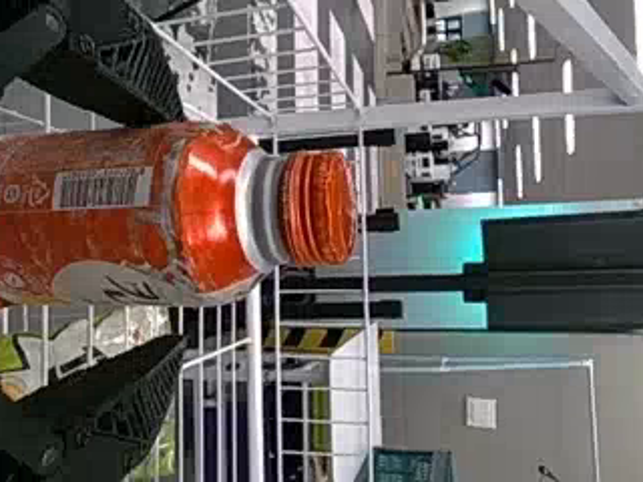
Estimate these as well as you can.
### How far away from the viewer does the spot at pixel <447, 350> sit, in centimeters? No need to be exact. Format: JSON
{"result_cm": 190}

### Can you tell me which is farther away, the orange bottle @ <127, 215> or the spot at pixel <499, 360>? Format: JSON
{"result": "spot at pixel <499, 360>"}

